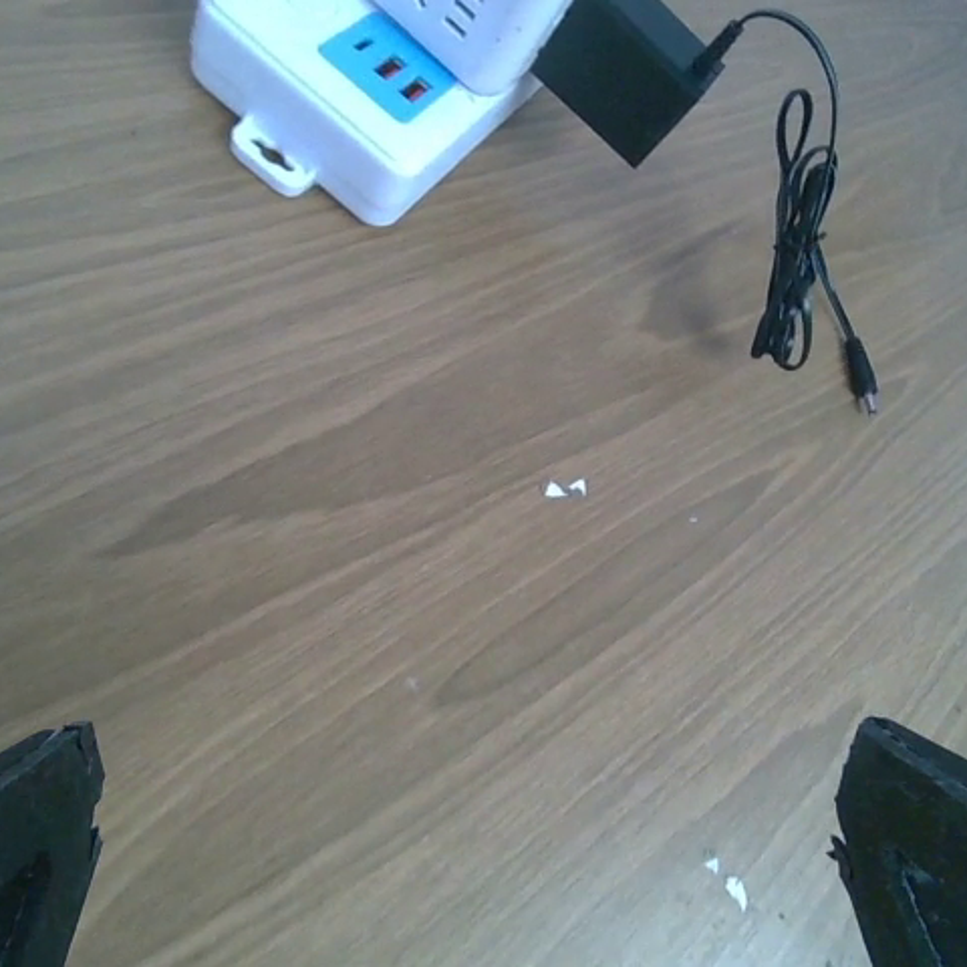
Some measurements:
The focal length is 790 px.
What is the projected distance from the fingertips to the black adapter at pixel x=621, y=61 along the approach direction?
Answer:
about 0.203 m
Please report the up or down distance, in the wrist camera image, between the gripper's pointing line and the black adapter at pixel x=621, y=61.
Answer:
0.088 m up
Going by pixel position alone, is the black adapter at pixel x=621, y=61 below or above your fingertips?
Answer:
above
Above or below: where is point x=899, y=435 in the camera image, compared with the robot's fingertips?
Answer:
above
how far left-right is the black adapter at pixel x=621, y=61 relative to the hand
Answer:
0.049 m right
